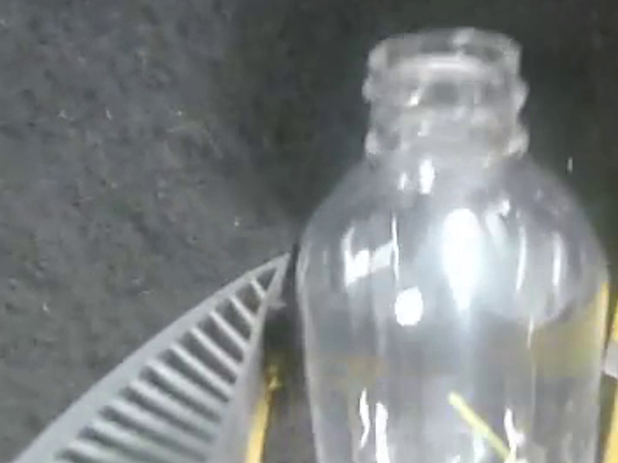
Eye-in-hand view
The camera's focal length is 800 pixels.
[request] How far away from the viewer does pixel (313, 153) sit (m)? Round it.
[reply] 0.13 metres
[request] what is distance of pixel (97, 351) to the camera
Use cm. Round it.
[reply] 15 centimetres
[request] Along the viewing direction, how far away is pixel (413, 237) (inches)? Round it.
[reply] 4 inches
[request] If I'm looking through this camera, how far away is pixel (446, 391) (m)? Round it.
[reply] 0.10 metres
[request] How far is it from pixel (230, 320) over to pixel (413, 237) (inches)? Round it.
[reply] 1 inch
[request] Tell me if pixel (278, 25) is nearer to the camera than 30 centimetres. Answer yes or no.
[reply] Yes
